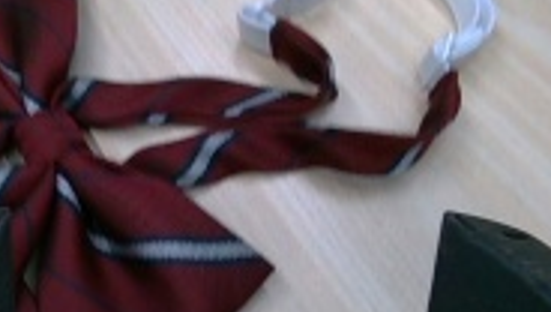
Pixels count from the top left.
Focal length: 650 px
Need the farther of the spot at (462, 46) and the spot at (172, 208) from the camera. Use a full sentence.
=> Looking at the spot at (462, 46) and the spot at (172, 208), the one further back is the spot at (462, 46).
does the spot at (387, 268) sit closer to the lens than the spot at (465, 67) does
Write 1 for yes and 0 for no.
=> 1
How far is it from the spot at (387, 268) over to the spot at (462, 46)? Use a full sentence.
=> In the real scene, the spot at (387, 268) and the spot at (462, 46) are separated by 65mm, point to point.
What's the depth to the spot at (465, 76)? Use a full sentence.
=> The scene depth at the spot at (465, 76) is 204mm.
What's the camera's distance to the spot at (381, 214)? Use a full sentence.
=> From the lens, the spot at (381, 214) is about 180mm away.
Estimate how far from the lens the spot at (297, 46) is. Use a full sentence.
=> The distance between the camera and the spot at (297, 46) comes out to 185mm.
